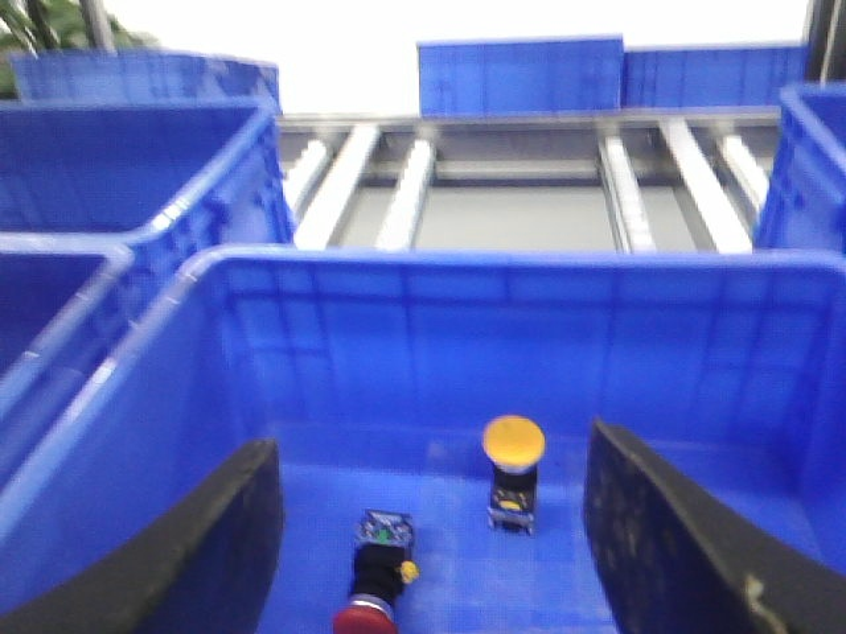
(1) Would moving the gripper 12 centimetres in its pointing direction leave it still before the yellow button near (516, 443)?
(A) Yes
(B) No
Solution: A
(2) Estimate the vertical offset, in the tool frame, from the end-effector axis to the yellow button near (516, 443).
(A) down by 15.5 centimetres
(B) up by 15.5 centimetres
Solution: A
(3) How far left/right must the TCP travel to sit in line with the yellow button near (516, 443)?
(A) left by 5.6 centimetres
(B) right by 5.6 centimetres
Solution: B
